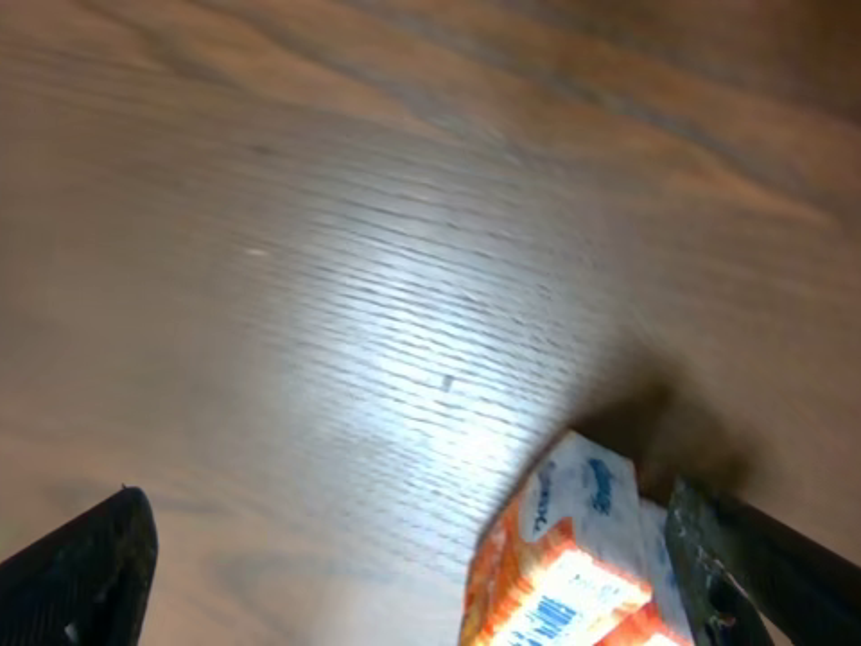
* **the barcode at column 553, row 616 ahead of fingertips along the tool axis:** 37 millimetres
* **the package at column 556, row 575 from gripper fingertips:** 76 millimetres
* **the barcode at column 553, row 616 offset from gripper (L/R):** 42 millimetres right
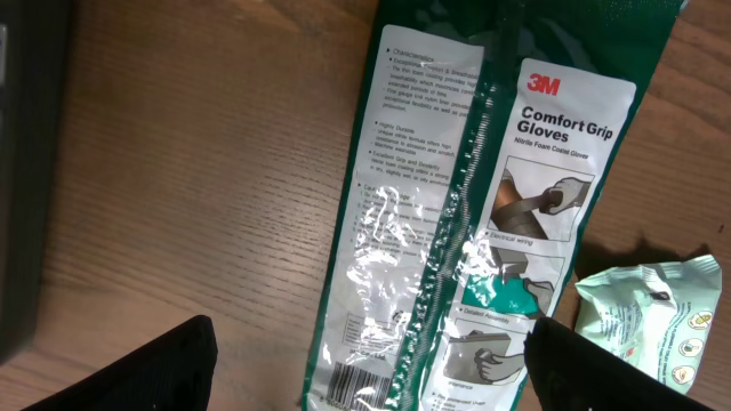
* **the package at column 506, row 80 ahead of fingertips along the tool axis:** 115 millimetres
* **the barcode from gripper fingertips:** 155 millimetres
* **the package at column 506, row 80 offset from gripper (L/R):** 67 millimetres right
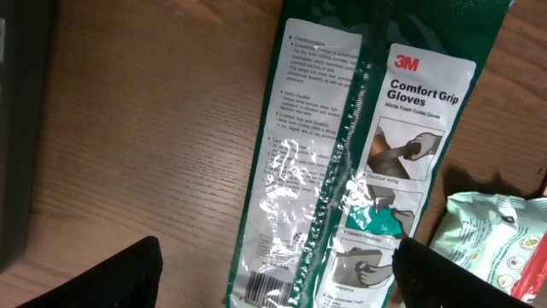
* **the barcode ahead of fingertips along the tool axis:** 85 millimetres
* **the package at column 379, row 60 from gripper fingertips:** 142 millimetres
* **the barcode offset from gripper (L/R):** 5 millimetres left
